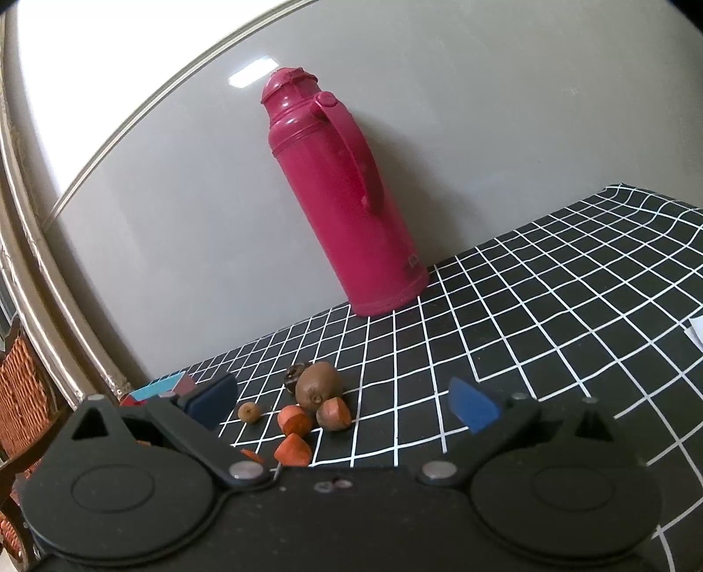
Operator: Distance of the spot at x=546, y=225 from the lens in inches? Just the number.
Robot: 18.0
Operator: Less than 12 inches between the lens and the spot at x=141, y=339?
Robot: No
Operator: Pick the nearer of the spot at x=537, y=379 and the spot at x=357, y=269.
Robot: spot at x=537, y=379
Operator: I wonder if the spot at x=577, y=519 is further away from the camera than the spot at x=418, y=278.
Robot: No
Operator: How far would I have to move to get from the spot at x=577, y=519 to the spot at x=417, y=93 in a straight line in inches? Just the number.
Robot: 22.4
